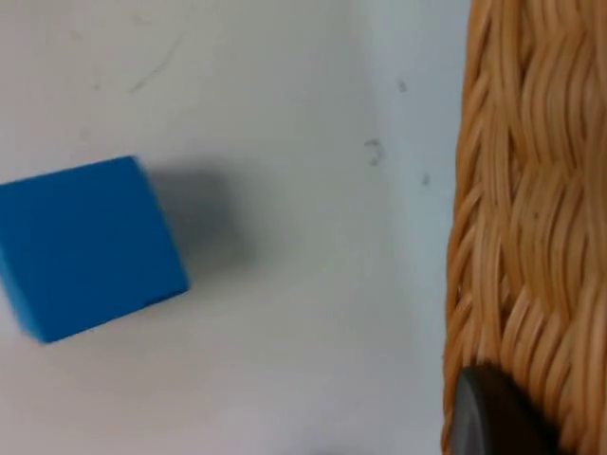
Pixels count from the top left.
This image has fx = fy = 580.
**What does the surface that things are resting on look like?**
It is a pale, whitish surface with a few small dark marks and scuffs.

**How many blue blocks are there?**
There is one blue block.

**Judge whether the spot at x=459, y=231 lies more than 3 inches away from the camera. True or false?**
true

**If I drew a straight line from the basket at x=526, y=209 to the blue cube at x=90, y=246, how long would it be? Report lengths in inches. Round it. Leave out the unit.**
6

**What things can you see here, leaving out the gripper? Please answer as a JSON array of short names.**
["blue cube", "woven wicker basket"]

